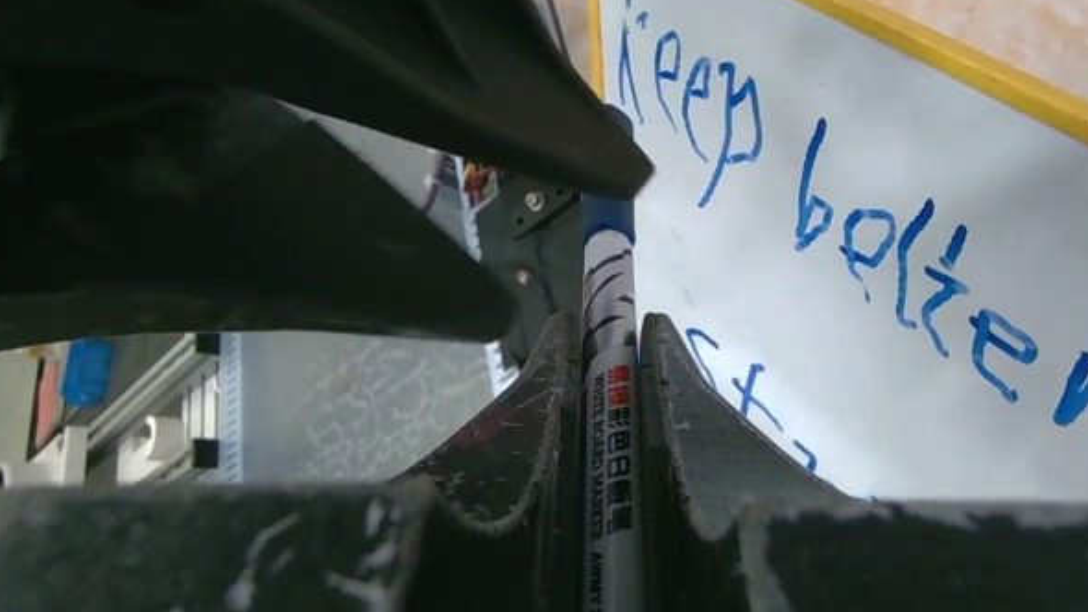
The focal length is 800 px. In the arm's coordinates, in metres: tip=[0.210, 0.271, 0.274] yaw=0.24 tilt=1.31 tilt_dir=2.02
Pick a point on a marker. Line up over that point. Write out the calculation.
Marker: pixel (605, 358)
Going straight down, the gripper lands at: (871, 406)
Gap right in the picture ≈ 0.019 m (measured in the arm's xy plane; from this camera angle, the point appears left of the landing spot)
Gap up in the picture ≈ -0.012 m (measured in the arm's xy plane; from this camera angle, the point appears above the landing spot)
Picture right, in the arm's axes = (cos(yaw), sin(yaw)) = (cos(0.24), sin(0.24)) = (0.971, 0.238)
Picture up, in the arm's axes = (-sin(yaw), cos(yaw)) = (-0.238, 0.971)
Move = gap right × picture right + gap up × picture up = 0.019 × (0.971, 0.238) + (-0.012) × (-0.238, 0.971) = (0.021, -0.007) m
New position = tip + move = (0.210, 0.271) + (0.021, -0.007) = (0.231, 0.264) m
Length of the move = √(0.021² + (-0.007)²) = 0.022 m
Lined up to begin with (within 0.02 m)? 0.022 ≥ 0.02, so no
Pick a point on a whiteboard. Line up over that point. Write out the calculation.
Whiteboard: pixel (1007, 306)
Going straight down, the gripper lands at: (871, 406)
Gap right in the picture ≈ 0.052 m
Gap up in the picture ≈ 0.013 m
Picture right, in the arm's axes = (cos(yaw), sin(yaw)) = (cos(0.24), sin(0.24)) = (0.971, 0.238)
Picture up, in the arm's axes = (-sin(yaw), cos(yaw)) = (-0.238, 0.971)
Move = gap right × picture right + gap up × picture up = 0.052 × (0.971, 0.238) + 0.013 × (-0.238, 0.971) = (0.047, 0.025) m
New position = tip + move = (0.210, 0.271) + (0.047, 0.025) = (0.257, 0.296) m
Length of the move = √(0.047² + 0.025²) = 0.053 m
Lined up to begin with (within 0.02 m)? 0.053 ≥ 0.02, so no
